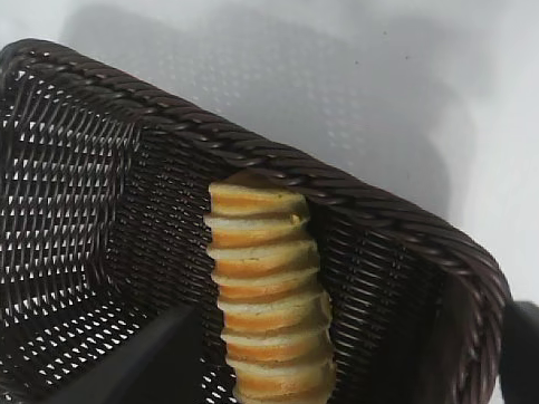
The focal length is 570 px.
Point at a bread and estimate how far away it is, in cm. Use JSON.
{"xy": [275, 304], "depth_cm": 28.9}
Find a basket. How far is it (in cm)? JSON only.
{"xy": [98, 164], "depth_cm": 35.7}
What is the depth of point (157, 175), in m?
0.37
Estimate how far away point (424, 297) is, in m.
0.32
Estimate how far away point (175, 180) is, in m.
0.36
